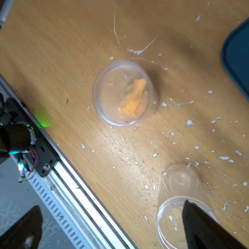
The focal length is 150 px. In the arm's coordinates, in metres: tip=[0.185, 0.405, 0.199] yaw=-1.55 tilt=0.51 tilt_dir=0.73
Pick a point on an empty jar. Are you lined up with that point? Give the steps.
Empty jar: at (171, 217)
Where the gripper would land: (147, 149)
Offset right in the image: about 0.039 m
Offset up in the image: about -0.044 m
Image right, in the arm's axes = (cos(yaw), sin(yaw)) = (cos(-1.55), sin(-1.55)) = (0.021, -1.000)
Image up, in the arm's axes = (-sin(yaw), cos(yaw)) = (1.000, 0.021)
Move = offset right * image right + offset up * image up = 0.039 * (0.021, -1.000) + (-0.044) * (1.000, 0.021) = (-0.043, -0.040) m
New position = tip + move = (0.185, 0.405) + (-0.043, -0.040) = (0.142, 0.365) m
Length of the move = sqrt((-0.043)^2 + (-0.040)^2) = 0.059 m
Lined up (within 0.02 m)? 0.059 >= 0.02, so no
